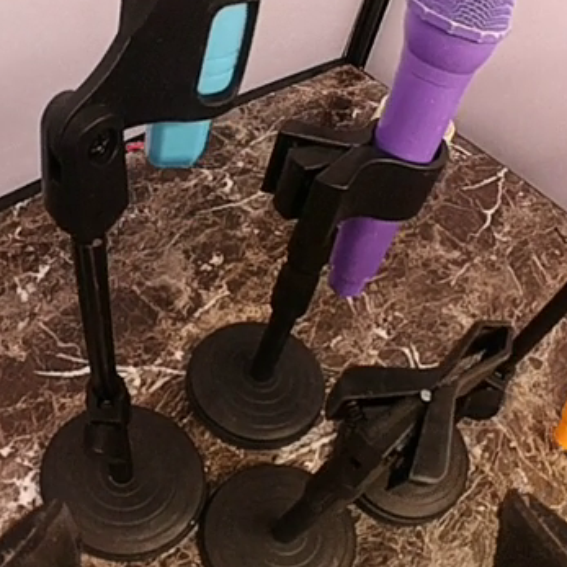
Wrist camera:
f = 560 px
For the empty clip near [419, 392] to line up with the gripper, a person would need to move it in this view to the left.
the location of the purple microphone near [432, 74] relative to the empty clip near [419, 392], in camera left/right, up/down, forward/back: 2.0 cm right, 12.7 cm up and 5.0 cm forward
